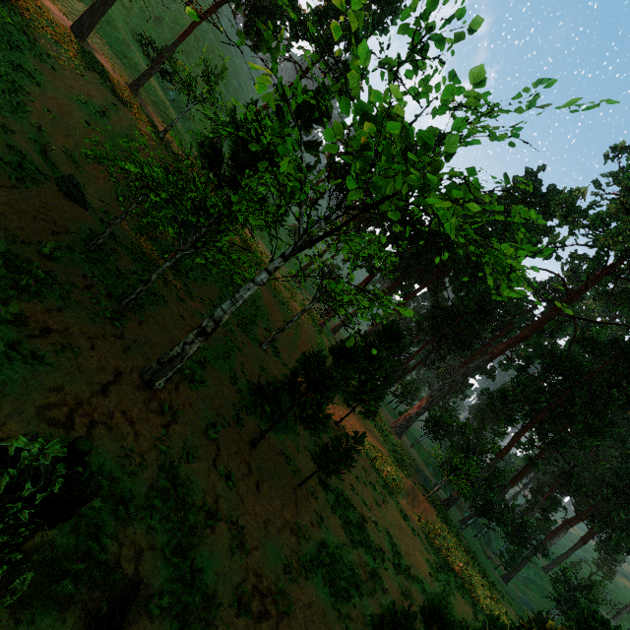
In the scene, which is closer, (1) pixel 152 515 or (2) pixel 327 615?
(1) pixel 152 515

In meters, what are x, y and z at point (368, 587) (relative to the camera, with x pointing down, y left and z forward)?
(10.74, -2.12, 12.43)

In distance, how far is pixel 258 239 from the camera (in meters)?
44.4

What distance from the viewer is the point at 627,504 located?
3522 centimetres

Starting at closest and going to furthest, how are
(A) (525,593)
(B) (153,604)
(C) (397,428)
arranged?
(B) (153,604), (C) (397,428), (A) (525,593)

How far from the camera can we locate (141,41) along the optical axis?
97.3ft

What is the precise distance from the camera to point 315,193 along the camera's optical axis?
7.51 meters

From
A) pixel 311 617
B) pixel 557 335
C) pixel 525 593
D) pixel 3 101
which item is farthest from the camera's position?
pixel 557 335

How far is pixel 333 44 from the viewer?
30750mm

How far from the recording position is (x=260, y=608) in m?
8.00

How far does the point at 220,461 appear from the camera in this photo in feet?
35.7

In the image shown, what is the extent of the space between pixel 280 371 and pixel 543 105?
860 inches

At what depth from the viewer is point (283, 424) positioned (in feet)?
54.7

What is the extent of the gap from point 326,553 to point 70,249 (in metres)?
14.9

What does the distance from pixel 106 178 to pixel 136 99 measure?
1224 cm

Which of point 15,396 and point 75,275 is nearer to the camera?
point 15,396

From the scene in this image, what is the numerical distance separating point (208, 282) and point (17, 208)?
11377mm

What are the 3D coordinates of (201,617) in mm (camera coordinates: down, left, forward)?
(6501, 2442, 6766)

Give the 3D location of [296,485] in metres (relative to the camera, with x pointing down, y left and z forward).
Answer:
(7.43, 0.79, 13.70)

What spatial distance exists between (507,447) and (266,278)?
110 ft

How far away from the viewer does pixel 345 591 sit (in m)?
11.1

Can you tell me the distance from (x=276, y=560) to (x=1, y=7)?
30.7 m

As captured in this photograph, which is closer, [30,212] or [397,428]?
[30,212]
